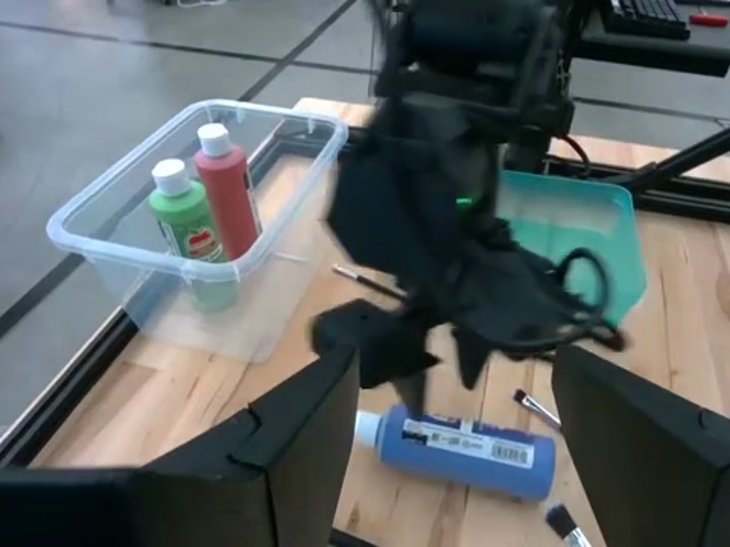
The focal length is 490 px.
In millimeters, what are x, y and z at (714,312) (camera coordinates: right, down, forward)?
(388, 43, 507)

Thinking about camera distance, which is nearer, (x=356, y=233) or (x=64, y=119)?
(x=356, y=233)

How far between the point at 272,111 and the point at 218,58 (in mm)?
2983

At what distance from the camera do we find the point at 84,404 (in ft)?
1.56

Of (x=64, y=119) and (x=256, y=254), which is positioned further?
(x=64, y=119)

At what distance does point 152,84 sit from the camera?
9.688 ft

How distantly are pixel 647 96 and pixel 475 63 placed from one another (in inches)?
115.82

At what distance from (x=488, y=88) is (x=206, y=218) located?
0.32 m

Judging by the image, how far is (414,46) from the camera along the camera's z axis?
0.838 feet

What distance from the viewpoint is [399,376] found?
11.31 inches

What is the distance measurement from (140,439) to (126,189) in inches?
9.17

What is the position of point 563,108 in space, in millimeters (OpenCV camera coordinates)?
(260, -216, 621)

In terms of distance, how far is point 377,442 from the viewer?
39.7 centimetres

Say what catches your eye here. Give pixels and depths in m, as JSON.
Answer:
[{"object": "green bottle", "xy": [186, 213], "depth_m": 0.459}, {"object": "red-pink bottle", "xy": [228, 181], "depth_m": 0.497}]

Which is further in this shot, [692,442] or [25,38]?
[25,38]

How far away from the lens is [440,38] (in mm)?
248

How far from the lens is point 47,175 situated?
2331 millimetres

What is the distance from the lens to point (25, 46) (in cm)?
336.0
